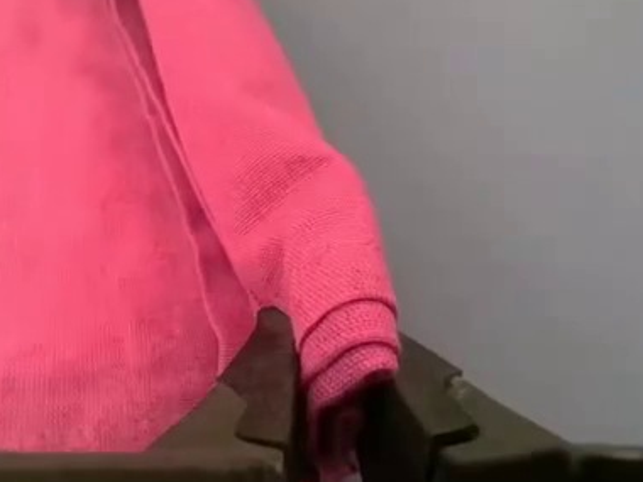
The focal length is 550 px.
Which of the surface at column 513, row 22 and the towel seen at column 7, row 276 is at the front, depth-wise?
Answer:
That's the towel seen at column 7, row 276.
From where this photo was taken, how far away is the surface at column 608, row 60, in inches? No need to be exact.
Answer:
Looks like 7 inches.
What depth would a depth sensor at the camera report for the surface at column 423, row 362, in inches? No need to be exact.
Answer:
Somewhere near 3 inches.
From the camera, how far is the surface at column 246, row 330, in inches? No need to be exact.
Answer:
Estimated at 5 inches.
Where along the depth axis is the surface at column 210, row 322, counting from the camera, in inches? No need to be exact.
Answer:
Estimated at 5 inches.
